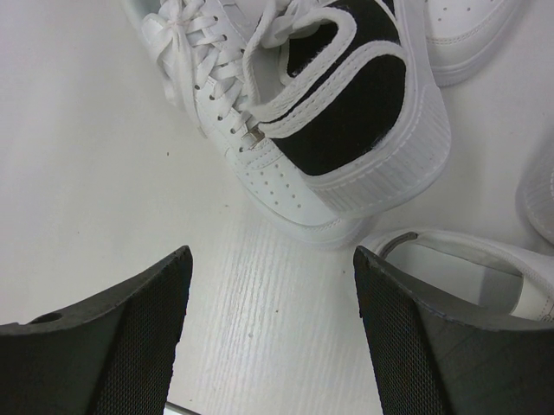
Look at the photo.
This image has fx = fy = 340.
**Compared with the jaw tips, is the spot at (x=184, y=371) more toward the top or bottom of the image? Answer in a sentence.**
The spot at (x=184, y=371) is closer to the bottom edge than the jaw tips.

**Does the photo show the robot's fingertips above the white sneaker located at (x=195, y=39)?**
No.

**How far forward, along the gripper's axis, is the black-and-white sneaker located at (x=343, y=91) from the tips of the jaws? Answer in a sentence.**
Depth-wise, along the approach, the black-and-white sneaker located at (x=343, y=91) lies in front of the fingers by 0.044 m.

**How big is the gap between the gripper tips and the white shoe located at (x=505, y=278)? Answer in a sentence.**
The separation between the fingertips and the white shoe located at (x=505, y=278) measures 0.166 m.

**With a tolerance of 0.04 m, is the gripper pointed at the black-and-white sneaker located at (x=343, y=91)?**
no

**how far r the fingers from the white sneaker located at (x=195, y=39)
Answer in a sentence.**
The distance separating the white sneaker located at (x=195, y=39) from the fingertips is 0.157 m.

